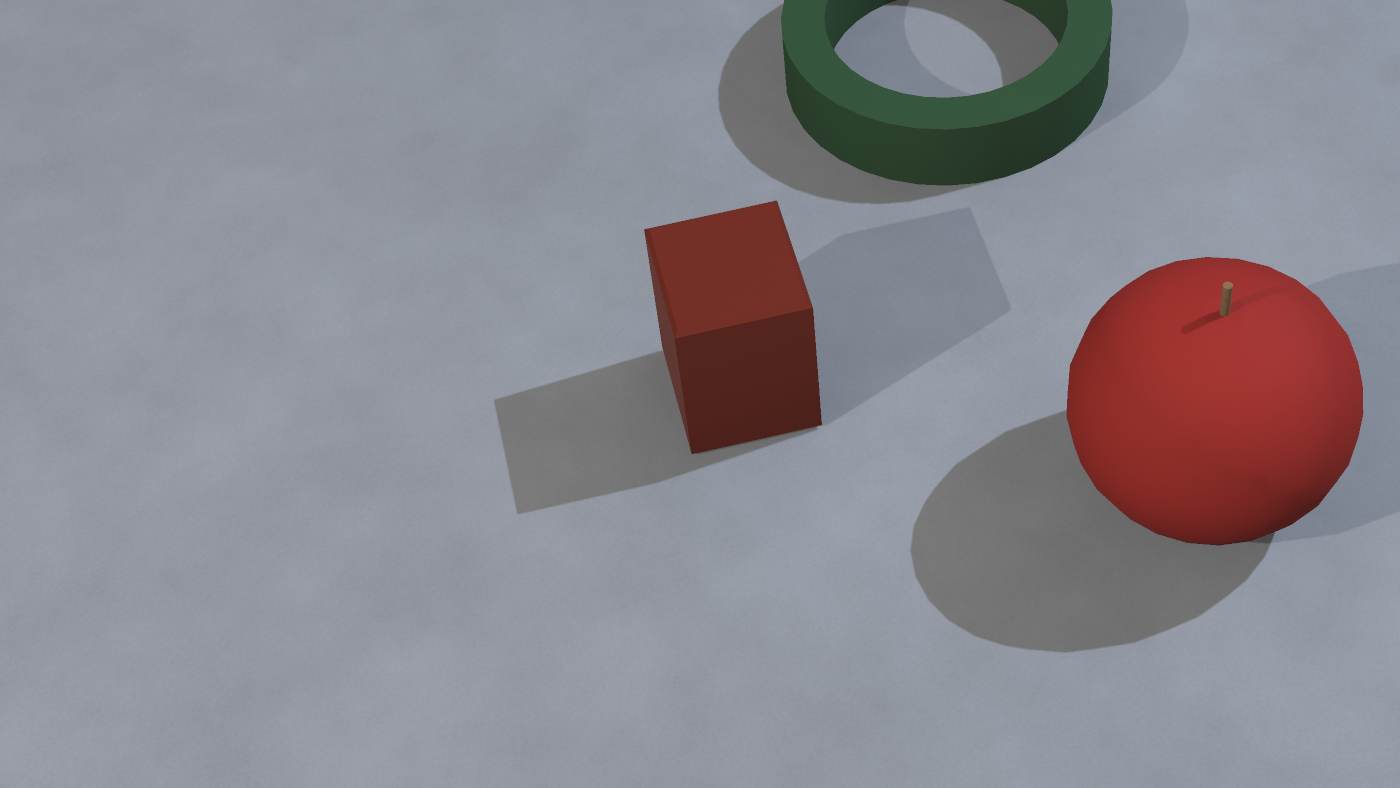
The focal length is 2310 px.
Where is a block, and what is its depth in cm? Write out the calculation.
Location: (735, 326)
Edges: (712, 214), (761, 438)
Size in pixels = √((761 − 712)² + (438 − 214)²) = 229 px
True size ≈ 6.5 cm
Distance = focal length × true size / size in pixels = 2310 × 6.5 / 229 = 65.6 cm
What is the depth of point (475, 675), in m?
0.612
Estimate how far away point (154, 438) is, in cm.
67.4
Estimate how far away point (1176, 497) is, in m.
0.580
